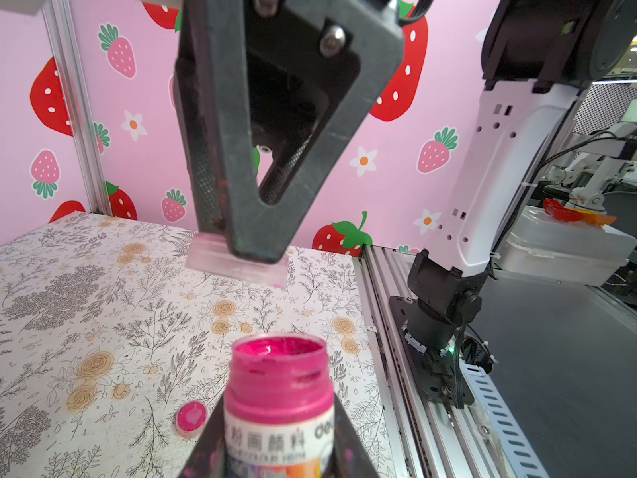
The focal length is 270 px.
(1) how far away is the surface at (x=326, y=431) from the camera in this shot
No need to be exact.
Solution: approx. 64mm
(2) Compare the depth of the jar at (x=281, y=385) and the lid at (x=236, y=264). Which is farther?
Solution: the lid
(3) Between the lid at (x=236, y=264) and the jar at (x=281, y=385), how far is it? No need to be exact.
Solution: approx. 38mm
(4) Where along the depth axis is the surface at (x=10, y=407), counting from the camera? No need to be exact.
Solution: approx. 238mm
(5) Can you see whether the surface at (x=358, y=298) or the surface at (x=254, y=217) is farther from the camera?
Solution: the surface at (x=358, y=298)
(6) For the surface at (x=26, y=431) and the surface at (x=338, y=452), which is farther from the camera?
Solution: the surface at (x=26, y=431)
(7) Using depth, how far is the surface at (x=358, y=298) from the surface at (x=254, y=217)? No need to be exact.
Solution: approx. 448mm
